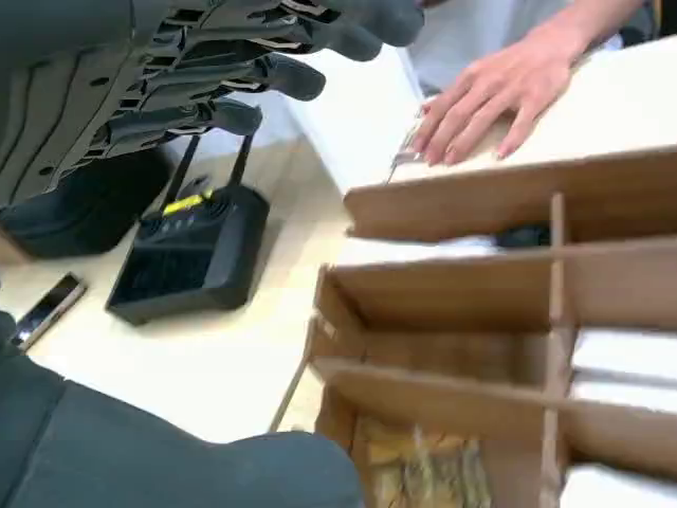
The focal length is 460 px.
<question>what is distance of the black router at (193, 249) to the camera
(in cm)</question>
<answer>45</answer>
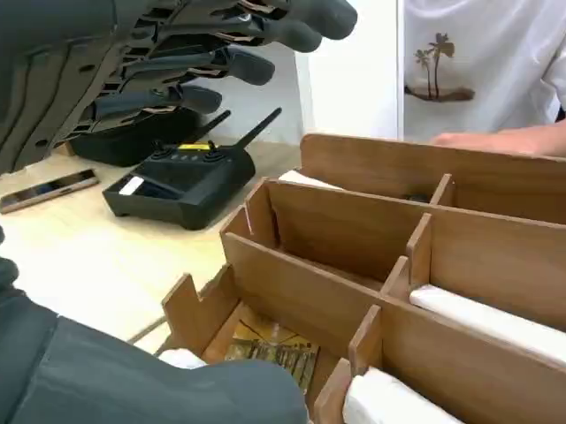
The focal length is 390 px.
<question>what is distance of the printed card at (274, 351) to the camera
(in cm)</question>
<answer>21</answer>
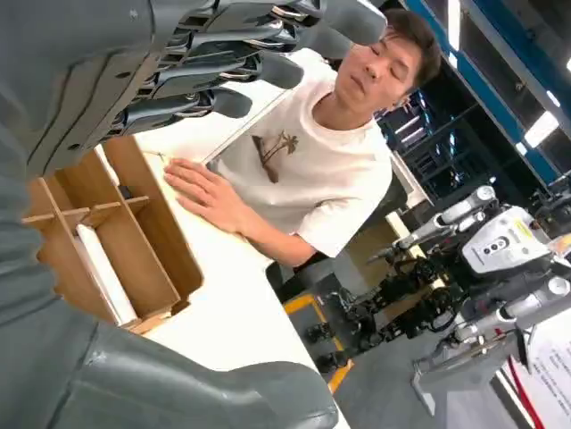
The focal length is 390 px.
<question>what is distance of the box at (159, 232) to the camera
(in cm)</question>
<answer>39</answer>
